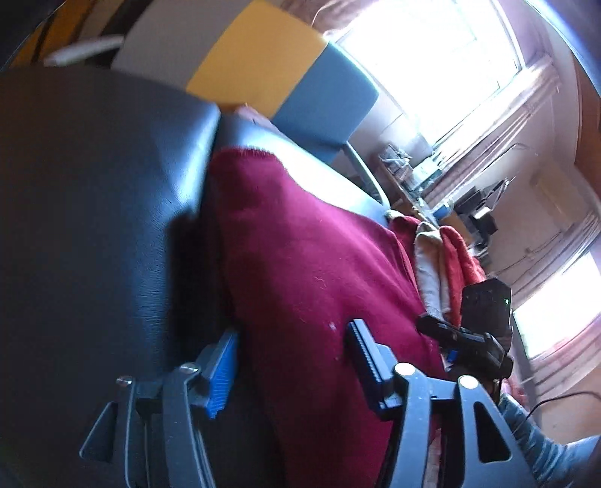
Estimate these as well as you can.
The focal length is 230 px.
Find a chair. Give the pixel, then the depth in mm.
column 263, row 75, 670 mm
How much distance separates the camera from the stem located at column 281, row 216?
The camera can't see the stem from here.
